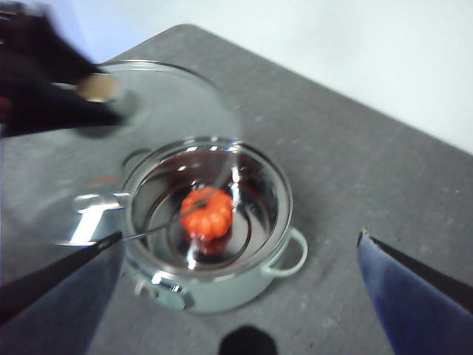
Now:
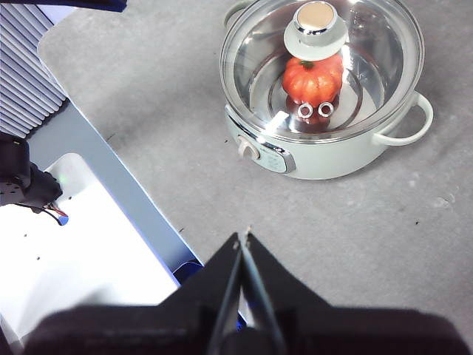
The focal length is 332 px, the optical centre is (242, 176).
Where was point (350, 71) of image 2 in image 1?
[239, 204]
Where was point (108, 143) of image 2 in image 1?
out of view
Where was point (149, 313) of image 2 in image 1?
on the gripper
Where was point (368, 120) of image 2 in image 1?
[256, 255]
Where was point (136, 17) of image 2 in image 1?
[32, 150]
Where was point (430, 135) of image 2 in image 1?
[311, 259]
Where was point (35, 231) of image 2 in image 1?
out of view
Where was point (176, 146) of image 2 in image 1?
hidden
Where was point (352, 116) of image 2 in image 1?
[244, 246]
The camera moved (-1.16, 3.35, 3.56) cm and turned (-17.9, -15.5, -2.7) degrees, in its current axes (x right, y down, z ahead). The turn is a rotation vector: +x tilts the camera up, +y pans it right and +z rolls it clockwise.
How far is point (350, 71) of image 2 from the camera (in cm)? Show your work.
Match in image 1: (239, 204)
Lens distortion: small
With the camera's turn undone = (239, 204) rotated by (17.9, 15.5, 2.7) degrees = (334, 99)
Parallax in y = 99 - 71 = 28 px
Pixels from centre = 99 - 176 = -77 px
Depth = (focal length * move down - pixels from centre * move ahead) / parallax = (332 * 3.35 - (-77) * 3.56) / 28 = (1112.2 - (-274.12)) / 28 = 1386.32 / 28 = 49.5 cm
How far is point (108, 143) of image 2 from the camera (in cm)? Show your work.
Match in image 1: out of view, so can't triangulate
Depth by eye: about 58.7 cm
